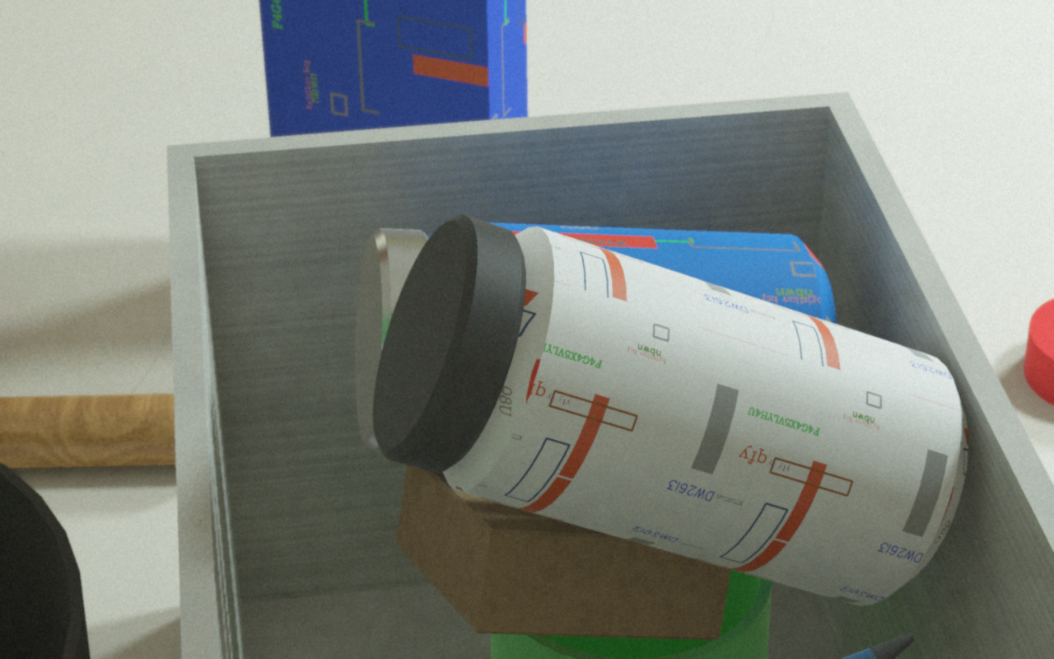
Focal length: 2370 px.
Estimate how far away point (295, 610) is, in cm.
76.5
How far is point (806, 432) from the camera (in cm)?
55.4
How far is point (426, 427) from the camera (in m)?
0.536
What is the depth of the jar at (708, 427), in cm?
57.0
